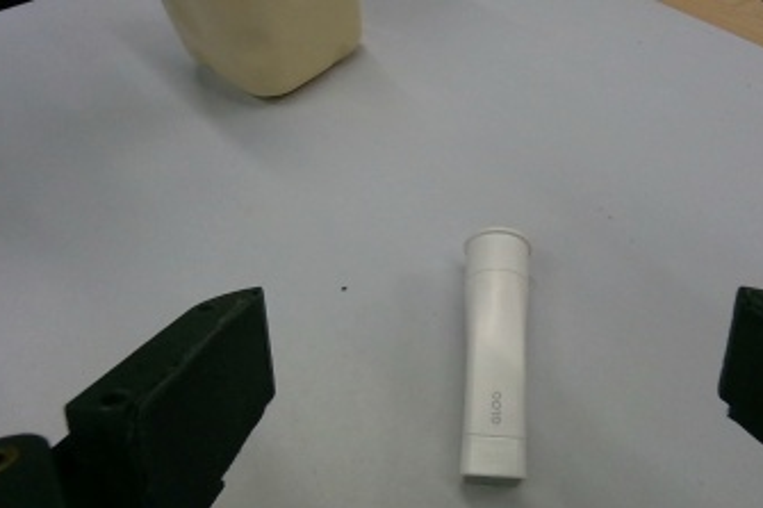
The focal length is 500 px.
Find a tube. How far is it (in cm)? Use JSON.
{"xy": [497, 351], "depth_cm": 16.4}
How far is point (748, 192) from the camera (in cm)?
23.0
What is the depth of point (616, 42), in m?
0.298
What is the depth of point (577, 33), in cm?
30.5
